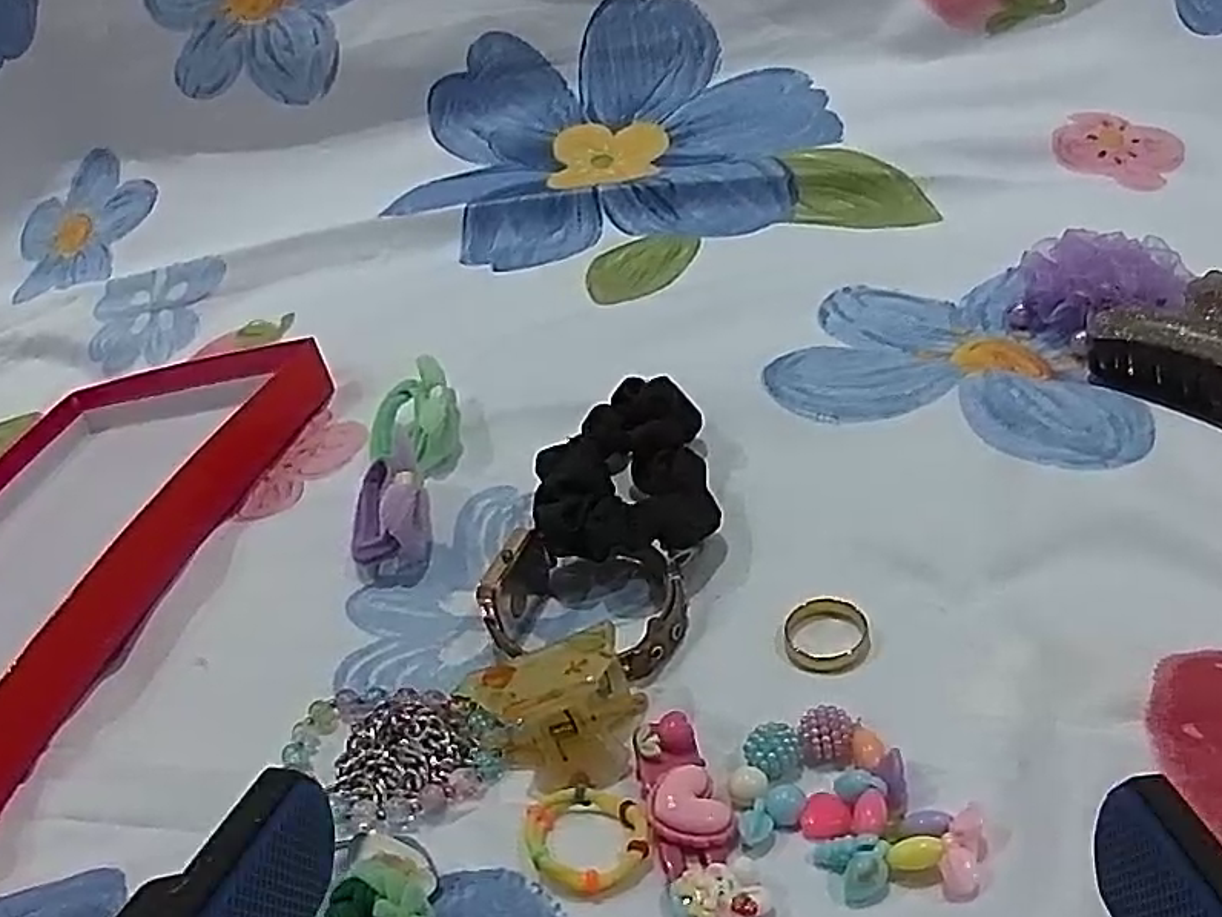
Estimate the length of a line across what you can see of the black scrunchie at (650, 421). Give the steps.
Real size ≈ 5.2 cm
Edges: (537, 480), (703, 462)
Size in pixels = √((703 − 537)² + (480 − 462)²) = 167 px
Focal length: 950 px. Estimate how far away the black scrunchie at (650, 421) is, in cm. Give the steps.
Depth = focal length × real size ÷ size in pixels = 950 × 5.2 ÷ 167 = 29.6 cm
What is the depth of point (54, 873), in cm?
21.2
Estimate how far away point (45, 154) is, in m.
0.586
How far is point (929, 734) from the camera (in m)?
0.222
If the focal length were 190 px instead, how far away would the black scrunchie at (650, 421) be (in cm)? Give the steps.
Depth = focal length × real size ÷ size in pixels = 190 × 5.2 ÷ 167 = 5.9 cm
